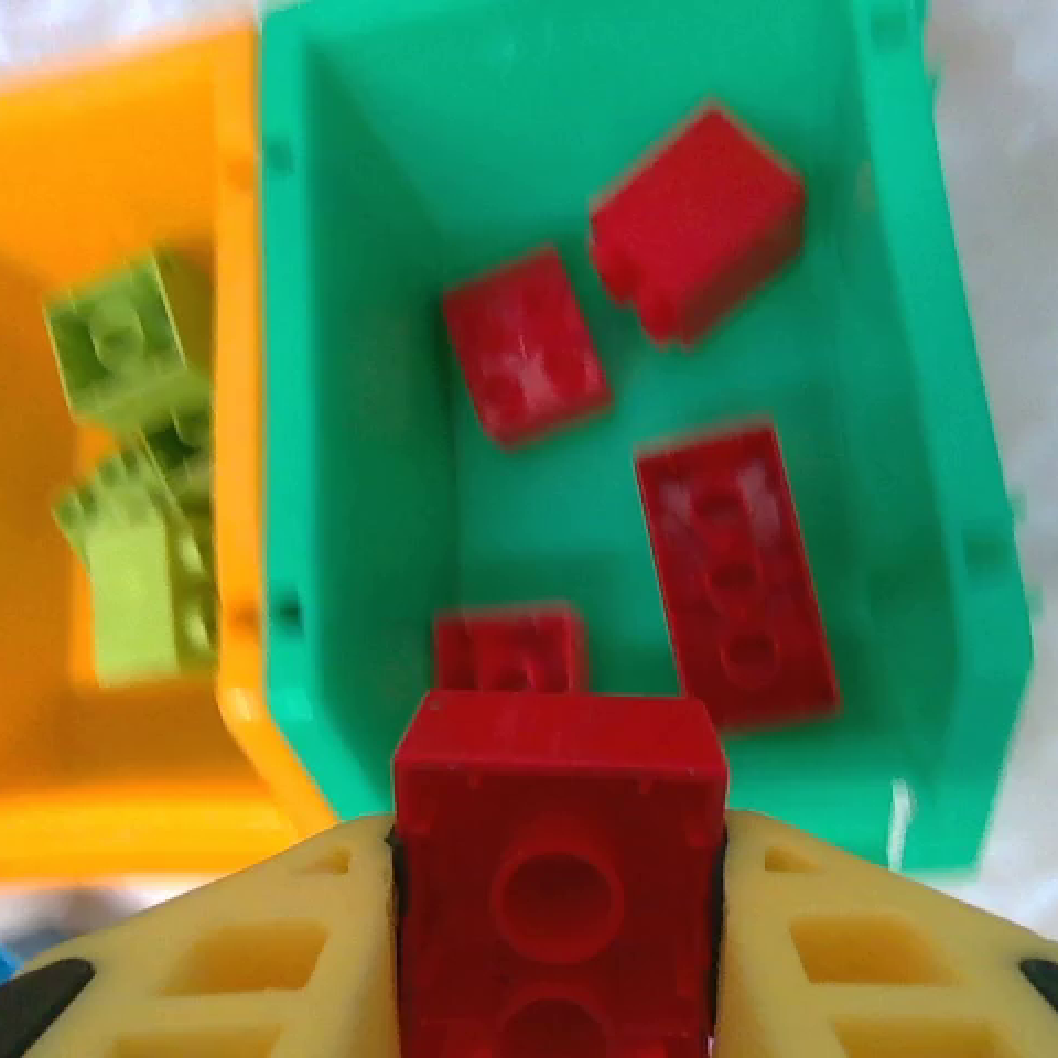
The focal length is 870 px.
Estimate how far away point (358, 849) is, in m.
0.081
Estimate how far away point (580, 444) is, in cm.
22.3
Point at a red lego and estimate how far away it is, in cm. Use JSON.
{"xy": [702, 221], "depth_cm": 19.2}
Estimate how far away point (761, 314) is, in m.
0.217
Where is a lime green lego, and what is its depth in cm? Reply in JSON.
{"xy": [128, 331], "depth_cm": 21.4}
